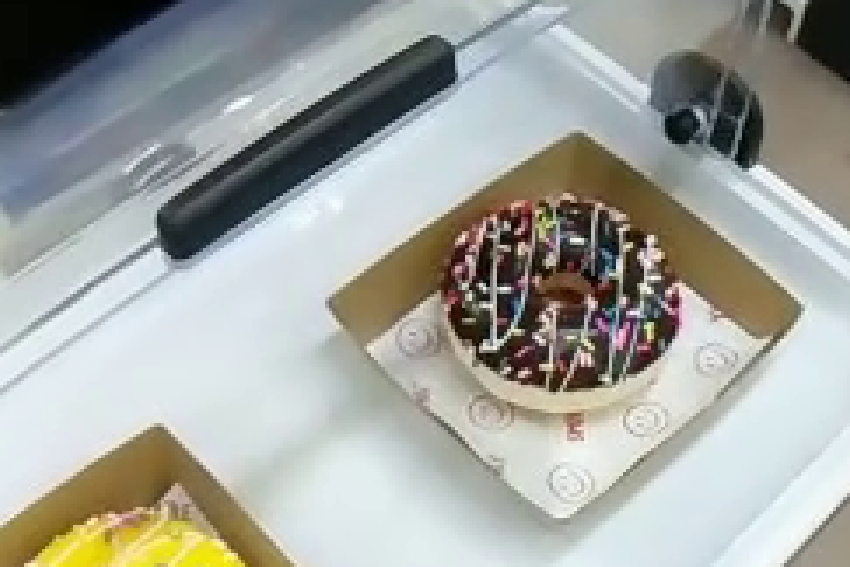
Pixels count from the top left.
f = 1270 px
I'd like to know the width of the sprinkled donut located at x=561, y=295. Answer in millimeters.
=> 90 mm
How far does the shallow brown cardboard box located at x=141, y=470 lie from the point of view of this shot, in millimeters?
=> 440 mm
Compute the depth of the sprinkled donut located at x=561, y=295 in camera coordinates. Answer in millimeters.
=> 489 mm
